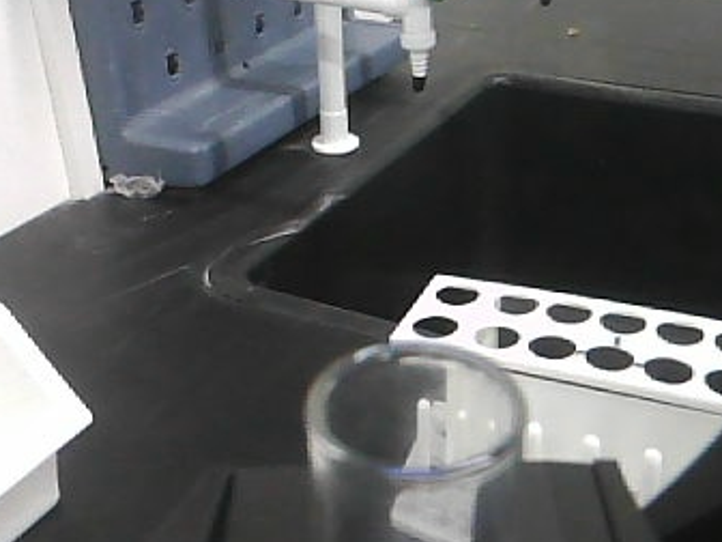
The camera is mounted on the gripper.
Query: Does the gap between the lens and the surface at (491, 343) exceed 100 centimetres? Answer yes or no.
Result: No
Query: Does the gap between the lens and the surface at (669, 192) exceed 200 centimetres? Answer yes or no.
Result: No
Query: Does the gap between the lens and the surface at (181, 287) exceed 100 centimetres? Answer yes or no.
Result: No
Query: Does the gap between the lens and the surface at (3, 416) exceed 100 centimetres? Answer yes or no.
Result: No
Query: Does the gap between the lens and the surface at (503, 46) exceed 70 centimetres? Answer yes or no.
Result: Yes
Query: Does the gap between the lens and the surface at (622, 91) exceed 200 centimetres? Answer yes or no.
Result: No
